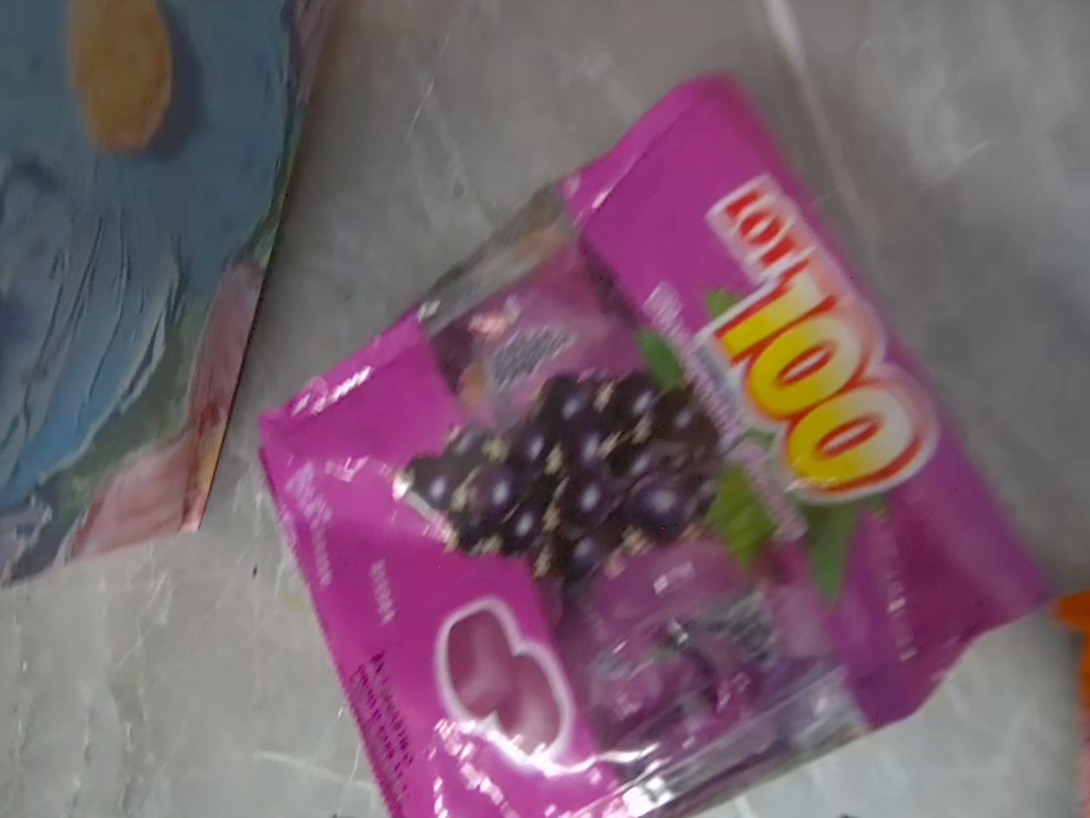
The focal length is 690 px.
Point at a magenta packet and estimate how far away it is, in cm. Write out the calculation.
Pixel: (649, 537)
Endpoints: (337, 665), (896, 341)
Apparent size = √((896 - 337)² + (665 - 341)²) = 646 px
Physical size ≈ 14.9 cm
Distance from the camera = focal length × physical size / apparent size = 690 × 14.9 / 646 = 15.9 cm
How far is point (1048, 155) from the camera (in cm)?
19.0
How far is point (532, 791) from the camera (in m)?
0.153
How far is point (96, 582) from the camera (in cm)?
29.0
